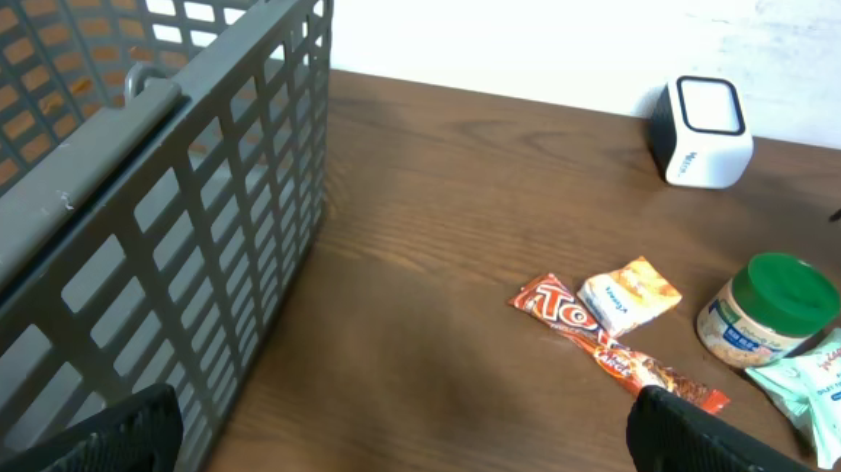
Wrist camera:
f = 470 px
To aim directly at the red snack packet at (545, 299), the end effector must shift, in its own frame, down.
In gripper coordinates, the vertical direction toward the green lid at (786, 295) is down.
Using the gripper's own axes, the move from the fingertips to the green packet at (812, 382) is 12.8 in to the right, 7.4 in down and 8.4 in forward.
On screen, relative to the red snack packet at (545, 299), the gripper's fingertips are lower.
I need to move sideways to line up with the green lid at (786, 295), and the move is 11.4 in to the right.
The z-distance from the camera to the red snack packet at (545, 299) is 16.3 in.
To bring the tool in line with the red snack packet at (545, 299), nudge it right.
